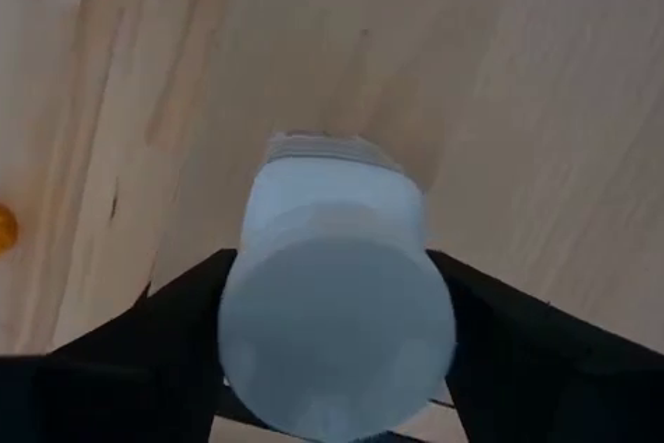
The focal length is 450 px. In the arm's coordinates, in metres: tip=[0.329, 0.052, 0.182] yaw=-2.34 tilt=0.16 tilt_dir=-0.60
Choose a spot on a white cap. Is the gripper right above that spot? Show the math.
White cap: at (334, 310)
Going straight down, the gripper lands at: (336, 274)
Error right in the image ≈ -0.003 m
Error up in the image ≈ 0.007 m (as if seen from straight overhead; perspective puts the point's pixel below the landing spot)
Image right, in the arm's axes = (cos(yaw), sin(yaw)) = (cos(-2.34), sin(-2.34)) = (-0.696, -0.718)
Image up, in the arm's axes = (-sin(yaw), cos(yaw)) = (0.718, -0.696)
Move = error right × image right + error up × image up = -0.003 × (-0.696, -0.718) + 0.007 × (0.718, -0.696) = (0.007, -0.003) m
Target = tip + move = (0.329, 0.052) + (0.007, -0.003) = (0.336, 0.049) m
Length of the move = √(0.007² + (-0.003)²) = 0.008 m
Lined up (within 0.02 m)? 0.008 < 0.02, so yes
